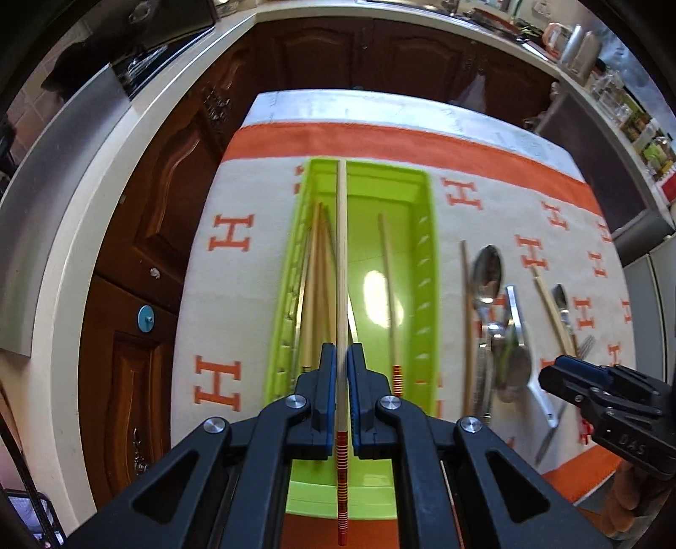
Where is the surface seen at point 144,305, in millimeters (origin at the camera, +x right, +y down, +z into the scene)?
(-261, 25, 282)

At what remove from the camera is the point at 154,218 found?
301 mm

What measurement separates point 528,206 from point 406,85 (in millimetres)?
714

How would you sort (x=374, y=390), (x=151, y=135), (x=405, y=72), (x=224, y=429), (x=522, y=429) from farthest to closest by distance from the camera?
1. (x=405, y=72)
2. (x=151, y=135)
3. (x=522, y=429)
4. (x=374, y=390)
5. (x=224, y=429)

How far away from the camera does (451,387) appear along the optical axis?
204mm

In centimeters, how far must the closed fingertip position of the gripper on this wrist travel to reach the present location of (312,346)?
8.1

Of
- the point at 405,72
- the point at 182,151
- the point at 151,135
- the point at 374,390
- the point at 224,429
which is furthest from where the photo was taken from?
the point at 405,72

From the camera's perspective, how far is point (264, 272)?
23.6 centimetres

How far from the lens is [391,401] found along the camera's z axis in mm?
79

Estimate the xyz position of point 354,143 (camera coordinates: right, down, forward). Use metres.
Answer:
(0.023, -0.182, 0.294)

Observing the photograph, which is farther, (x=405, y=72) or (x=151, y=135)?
(x=405, y=72)

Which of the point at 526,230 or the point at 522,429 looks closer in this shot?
the point at 522,429

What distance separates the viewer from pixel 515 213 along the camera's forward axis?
269 millimetres

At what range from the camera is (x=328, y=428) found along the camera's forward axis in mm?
72

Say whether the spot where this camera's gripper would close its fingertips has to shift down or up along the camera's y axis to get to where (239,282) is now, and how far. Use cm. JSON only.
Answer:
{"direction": "up", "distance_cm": 3.9}

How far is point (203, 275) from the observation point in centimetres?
23.4

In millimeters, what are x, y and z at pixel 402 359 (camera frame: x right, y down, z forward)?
(56, 61, 211)

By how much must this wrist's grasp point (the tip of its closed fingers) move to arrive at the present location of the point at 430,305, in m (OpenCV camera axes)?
(0.073, -0.021, 0.061)

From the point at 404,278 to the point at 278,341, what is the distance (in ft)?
0.42

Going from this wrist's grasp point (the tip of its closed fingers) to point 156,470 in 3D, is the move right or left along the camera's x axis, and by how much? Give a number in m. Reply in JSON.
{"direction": "left", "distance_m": 0.046}

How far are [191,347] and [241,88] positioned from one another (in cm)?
66.6

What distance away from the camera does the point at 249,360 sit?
0.21 metres

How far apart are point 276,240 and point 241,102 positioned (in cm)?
55.0

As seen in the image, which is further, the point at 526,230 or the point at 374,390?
the point at 526,230

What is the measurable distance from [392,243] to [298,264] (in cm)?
9.5

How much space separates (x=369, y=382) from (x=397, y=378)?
4.89 inches

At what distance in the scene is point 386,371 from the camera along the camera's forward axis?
0.681 ft
